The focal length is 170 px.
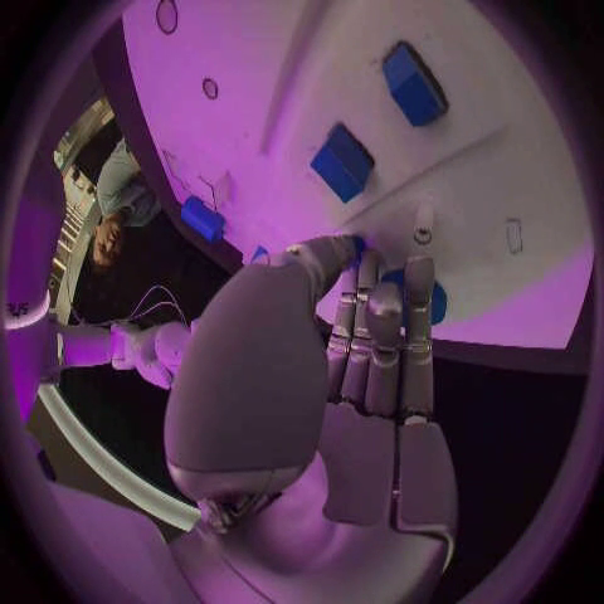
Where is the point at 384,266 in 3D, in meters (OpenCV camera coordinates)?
(0.063, -0.023, 0.124)

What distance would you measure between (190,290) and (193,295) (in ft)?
0.060

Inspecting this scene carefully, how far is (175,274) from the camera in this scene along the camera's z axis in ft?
1.764

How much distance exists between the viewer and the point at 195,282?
1.873ft

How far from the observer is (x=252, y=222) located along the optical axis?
181 mm

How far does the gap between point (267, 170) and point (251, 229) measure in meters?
0.100

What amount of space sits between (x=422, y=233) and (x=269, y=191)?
110 millimetres

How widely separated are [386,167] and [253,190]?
4.42 inches

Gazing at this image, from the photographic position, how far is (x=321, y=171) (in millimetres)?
62

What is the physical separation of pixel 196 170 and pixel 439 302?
219mm

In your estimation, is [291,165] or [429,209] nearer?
[429,209]

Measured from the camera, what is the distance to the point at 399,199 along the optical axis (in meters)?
0.075

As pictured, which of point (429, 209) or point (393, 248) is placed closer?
point (429, 209)

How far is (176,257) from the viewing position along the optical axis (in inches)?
21.08

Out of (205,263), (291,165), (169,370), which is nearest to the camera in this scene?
(291,165)

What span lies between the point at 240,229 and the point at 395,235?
19.2cm

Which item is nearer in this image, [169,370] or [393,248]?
[393,248]

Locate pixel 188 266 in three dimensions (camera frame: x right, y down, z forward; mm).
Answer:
(-440, -111, 555)

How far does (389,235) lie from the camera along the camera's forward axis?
98 mm

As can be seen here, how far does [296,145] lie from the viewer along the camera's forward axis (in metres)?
0.077

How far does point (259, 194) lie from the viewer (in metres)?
0.134

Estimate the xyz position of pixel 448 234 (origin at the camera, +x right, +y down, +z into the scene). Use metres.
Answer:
(0.079, -0.030, 0.071)

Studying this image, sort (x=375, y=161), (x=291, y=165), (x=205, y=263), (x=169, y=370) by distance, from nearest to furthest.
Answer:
(x=375, y=161), (x=291, y=165), (x=169, y=370), (x=205, y=263)
